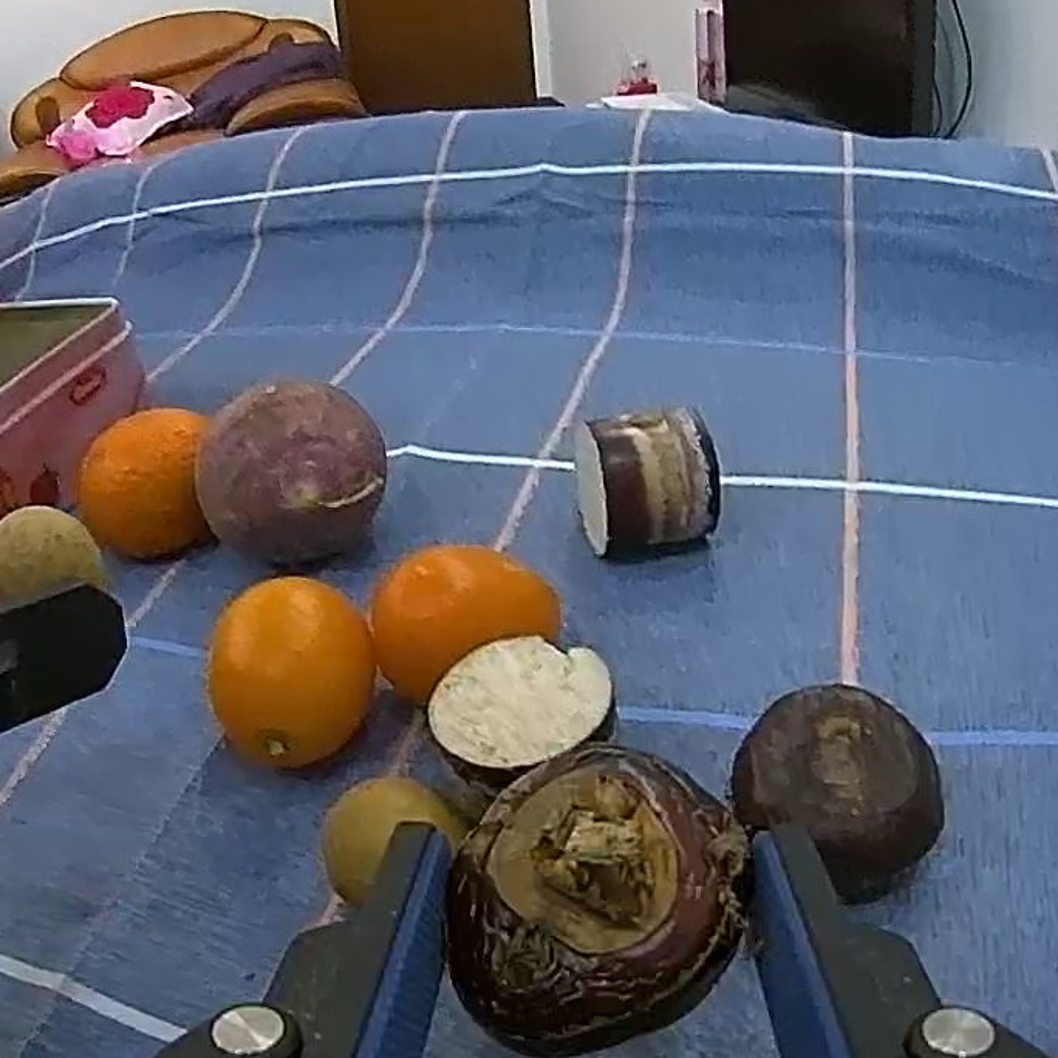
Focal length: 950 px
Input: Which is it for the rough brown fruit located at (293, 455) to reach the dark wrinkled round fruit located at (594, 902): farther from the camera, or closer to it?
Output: Closer
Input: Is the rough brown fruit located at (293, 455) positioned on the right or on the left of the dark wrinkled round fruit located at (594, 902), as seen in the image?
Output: Left
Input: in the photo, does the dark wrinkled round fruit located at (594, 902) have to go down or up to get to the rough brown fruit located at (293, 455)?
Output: Up
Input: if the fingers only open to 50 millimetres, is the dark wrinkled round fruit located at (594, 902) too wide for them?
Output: No
